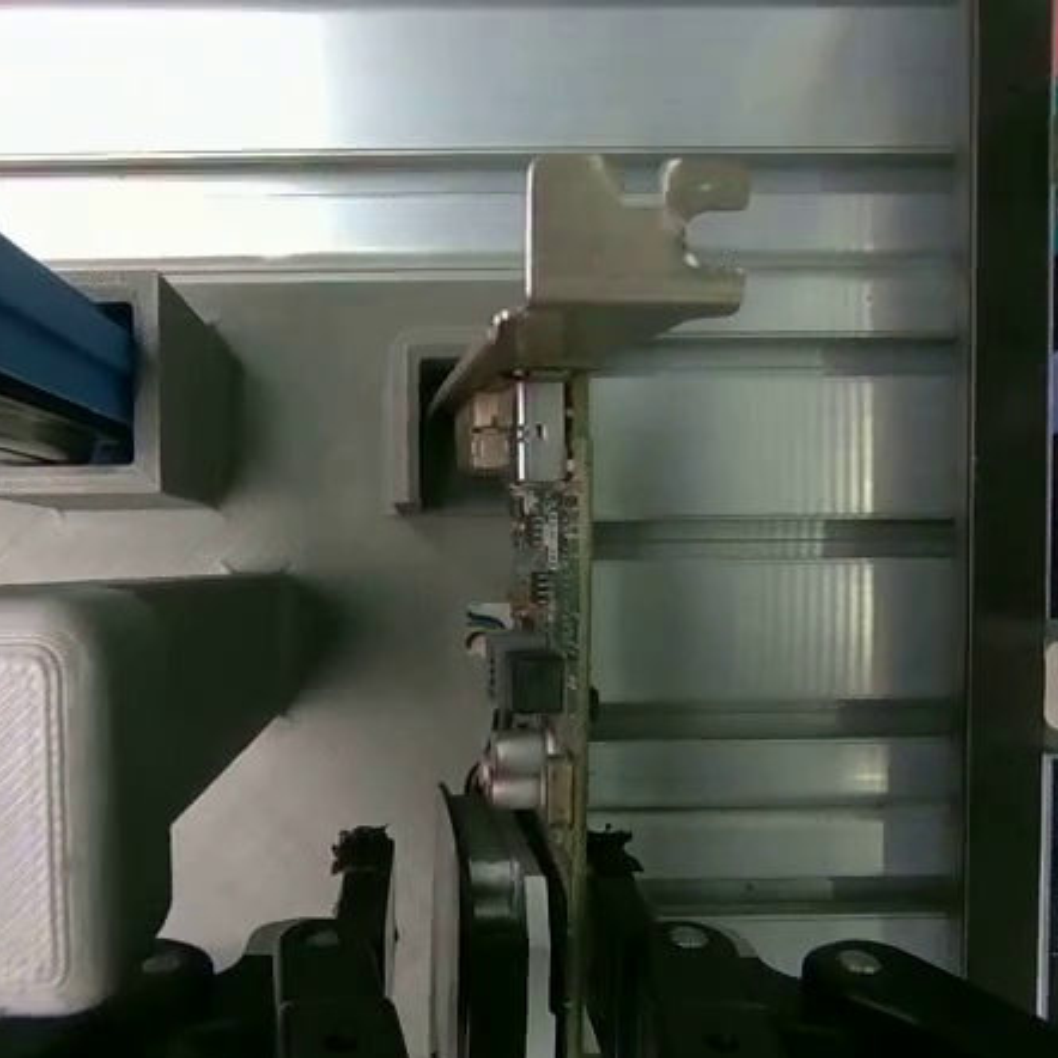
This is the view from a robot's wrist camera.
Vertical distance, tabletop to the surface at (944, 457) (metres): 0.00
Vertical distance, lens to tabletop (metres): 0.20
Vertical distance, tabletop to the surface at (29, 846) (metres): 0.14
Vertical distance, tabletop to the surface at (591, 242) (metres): 0.12
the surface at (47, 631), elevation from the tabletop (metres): 0.14
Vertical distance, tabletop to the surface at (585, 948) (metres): 0.08
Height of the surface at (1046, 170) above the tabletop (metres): 0.02
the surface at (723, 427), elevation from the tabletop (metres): 0.00
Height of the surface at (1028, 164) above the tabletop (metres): 0.02
